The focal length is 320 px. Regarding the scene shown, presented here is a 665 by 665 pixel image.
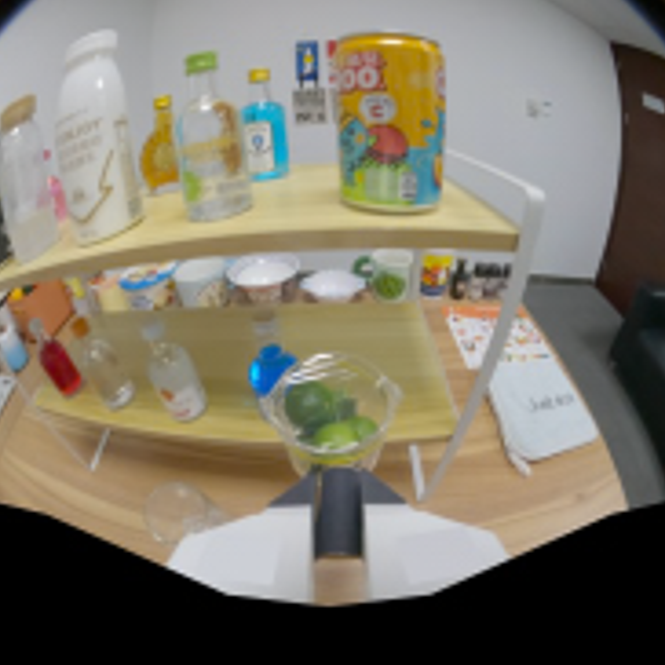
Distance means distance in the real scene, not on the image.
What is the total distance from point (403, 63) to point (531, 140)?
226.7cm

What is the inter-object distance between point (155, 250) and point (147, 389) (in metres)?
0.202

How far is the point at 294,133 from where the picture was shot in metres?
1.604

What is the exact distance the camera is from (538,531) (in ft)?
0.895

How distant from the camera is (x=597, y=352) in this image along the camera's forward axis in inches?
58.53

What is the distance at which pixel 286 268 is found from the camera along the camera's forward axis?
660 mm

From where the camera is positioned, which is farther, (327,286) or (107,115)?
(327,286)

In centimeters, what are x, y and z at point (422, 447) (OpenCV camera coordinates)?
(12.1, 15.6, 40.1)

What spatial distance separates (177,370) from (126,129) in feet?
0.583

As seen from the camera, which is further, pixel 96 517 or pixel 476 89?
pixel 476 89

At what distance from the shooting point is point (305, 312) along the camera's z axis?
0.380 m

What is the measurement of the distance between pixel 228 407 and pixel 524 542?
14.88 inches

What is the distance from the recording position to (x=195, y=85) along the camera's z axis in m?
0.116

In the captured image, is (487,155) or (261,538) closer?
(261,538)

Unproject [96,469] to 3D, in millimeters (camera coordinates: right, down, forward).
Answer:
(-358, 215, 352)

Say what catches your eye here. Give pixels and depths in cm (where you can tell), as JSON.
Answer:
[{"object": "clear plastic cup", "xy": [330, 407]}, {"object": "large yellow can", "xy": [389, 118], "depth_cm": 11.4}, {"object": "blue bottle", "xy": [264, 126], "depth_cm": 19.9}, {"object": "white bottle", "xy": [96, 129], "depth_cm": 11.1}, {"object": "green cap", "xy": [202, 63], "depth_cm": 10.6}]

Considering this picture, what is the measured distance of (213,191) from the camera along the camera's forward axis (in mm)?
142

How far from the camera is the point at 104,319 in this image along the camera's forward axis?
1.271ft
